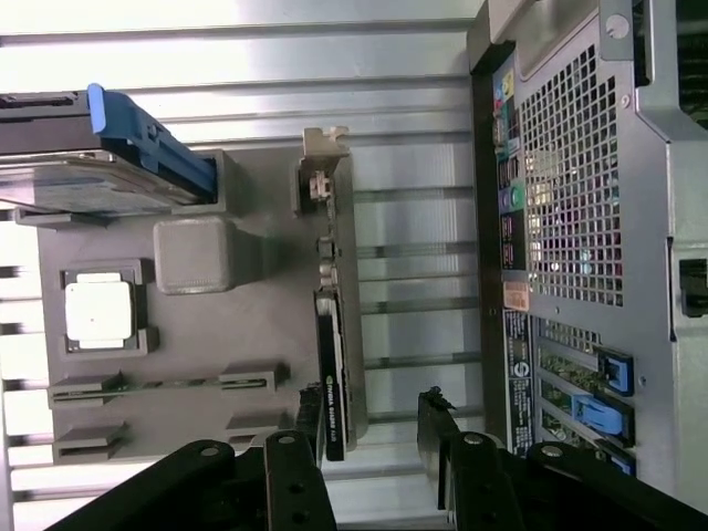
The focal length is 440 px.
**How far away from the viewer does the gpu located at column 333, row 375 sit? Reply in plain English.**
22.9 centimeters, roughly.

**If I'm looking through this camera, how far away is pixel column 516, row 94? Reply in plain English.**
Around 25.8 centimeters.

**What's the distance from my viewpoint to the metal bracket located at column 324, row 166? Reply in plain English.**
It's 20.7 centimeters away.

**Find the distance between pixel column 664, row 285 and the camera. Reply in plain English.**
Its depth is about 14.8 centimeters.

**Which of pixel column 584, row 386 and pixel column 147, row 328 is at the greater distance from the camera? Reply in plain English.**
Pixel column 147, row 328 is the farther one.

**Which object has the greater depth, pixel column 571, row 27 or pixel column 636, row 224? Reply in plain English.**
That's pixel column 571, row 27.

